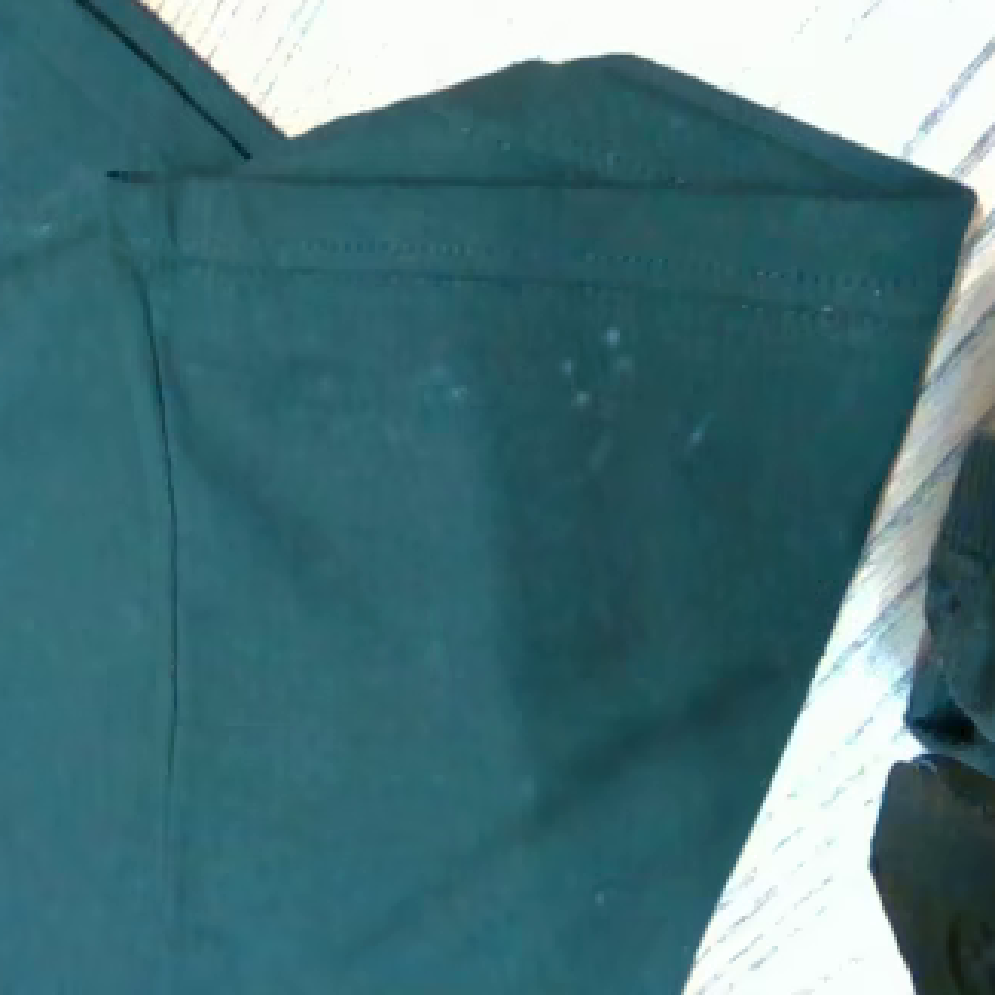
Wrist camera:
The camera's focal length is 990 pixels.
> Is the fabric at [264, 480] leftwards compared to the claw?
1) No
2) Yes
2)
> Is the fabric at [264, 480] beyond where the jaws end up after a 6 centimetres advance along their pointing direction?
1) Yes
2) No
1)
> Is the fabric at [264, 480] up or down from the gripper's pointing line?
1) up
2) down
2)
